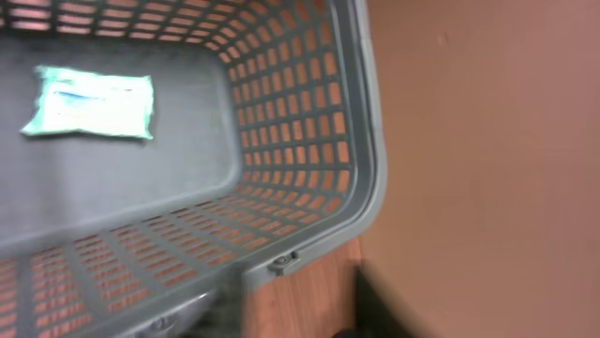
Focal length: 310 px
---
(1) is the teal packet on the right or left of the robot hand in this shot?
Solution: Left.
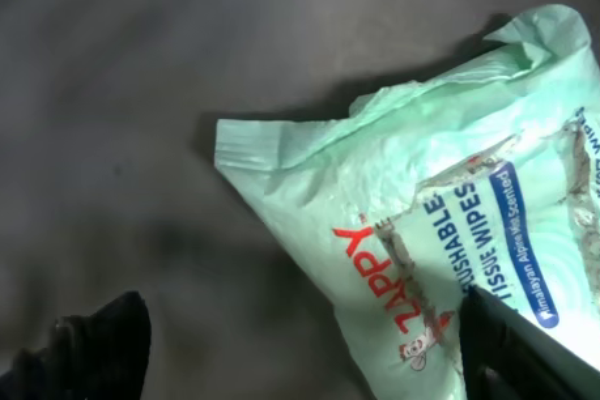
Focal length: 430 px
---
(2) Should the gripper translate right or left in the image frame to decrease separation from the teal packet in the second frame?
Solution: Right.
